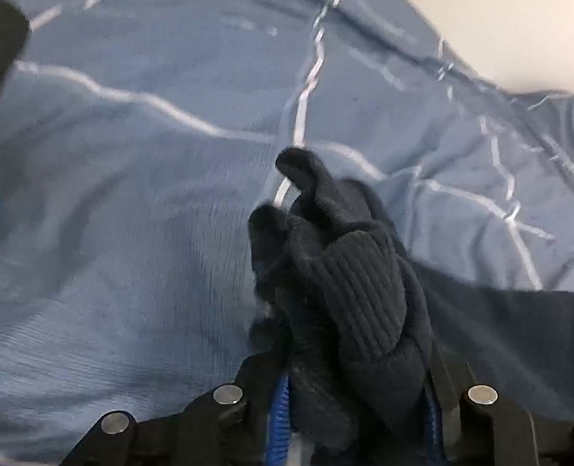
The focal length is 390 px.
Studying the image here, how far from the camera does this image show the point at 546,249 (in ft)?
1.383

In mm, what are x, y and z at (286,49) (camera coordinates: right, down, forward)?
(-7, -230, 449)

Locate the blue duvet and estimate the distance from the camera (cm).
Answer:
(139,175), 25.2 cm

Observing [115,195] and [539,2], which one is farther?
[539,2]

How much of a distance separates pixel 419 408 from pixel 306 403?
2.8cm

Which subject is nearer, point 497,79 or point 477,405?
point 477,405

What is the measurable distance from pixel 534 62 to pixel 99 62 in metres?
1.224

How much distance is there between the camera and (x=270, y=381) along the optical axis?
0.278ft

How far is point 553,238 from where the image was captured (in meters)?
0.447

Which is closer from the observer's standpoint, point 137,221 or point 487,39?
point 137,221

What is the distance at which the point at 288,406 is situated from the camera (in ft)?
0.280

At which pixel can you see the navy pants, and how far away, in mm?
(359,300), 90 mm

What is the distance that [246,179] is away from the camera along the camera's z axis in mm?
288

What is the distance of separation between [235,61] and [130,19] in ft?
0.480

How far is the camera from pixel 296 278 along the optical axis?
3.95 inches

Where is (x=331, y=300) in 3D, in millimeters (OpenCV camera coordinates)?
(11, 16, 92)

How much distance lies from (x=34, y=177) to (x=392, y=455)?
9.91 inches

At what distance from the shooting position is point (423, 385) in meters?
0.084

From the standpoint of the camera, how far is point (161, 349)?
0.182 meters
